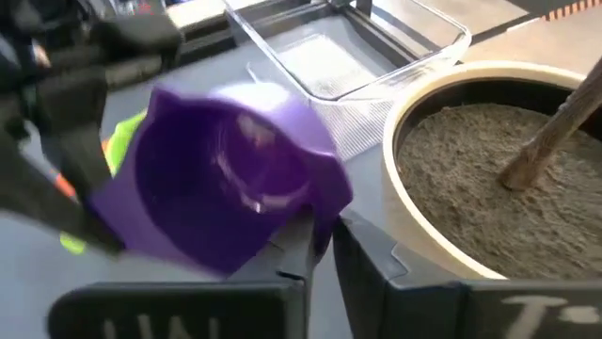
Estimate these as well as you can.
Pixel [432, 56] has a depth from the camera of 23 cm.
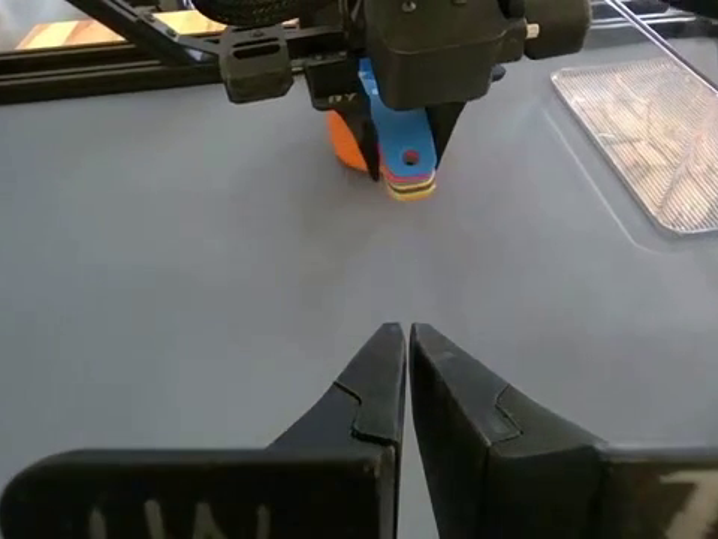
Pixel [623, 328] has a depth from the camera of 27 cm.
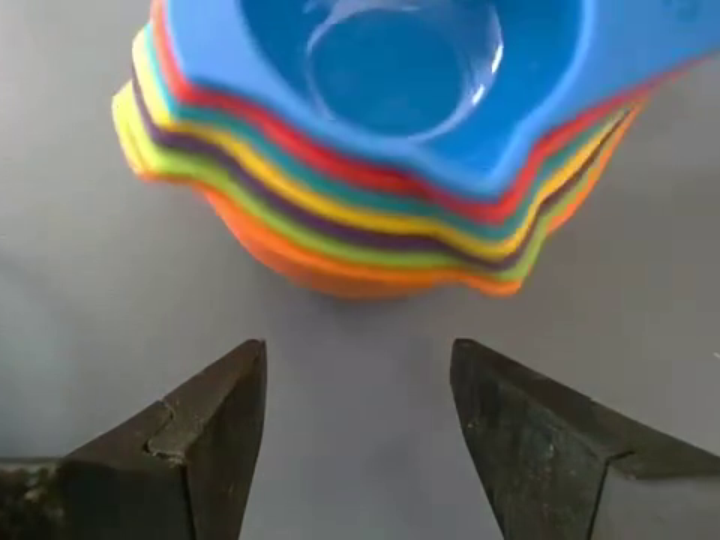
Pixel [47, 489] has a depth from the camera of 3 cm.
